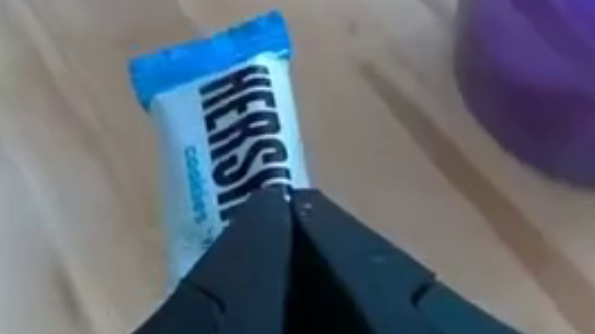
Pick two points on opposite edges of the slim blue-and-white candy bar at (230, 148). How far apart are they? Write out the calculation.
True size ≈ 2.5 cm
Endpoints: (161, 160), (298, 137)
Apparent size = √((298 − 161)² + (160 − 137)²) = 139 px
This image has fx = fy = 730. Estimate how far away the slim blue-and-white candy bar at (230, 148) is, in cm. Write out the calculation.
Distance = focal length × true size / apparent size = 730 × 2.5 / 139 = 13.1 cm
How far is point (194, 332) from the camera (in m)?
0.064
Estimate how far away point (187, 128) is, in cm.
12.9
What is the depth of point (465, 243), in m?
0.253
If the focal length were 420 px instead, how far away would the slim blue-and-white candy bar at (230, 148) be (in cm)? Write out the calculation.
Distance = focal length × true size / apparent size = 420 × 2.5 / 139 = 7.6 cm
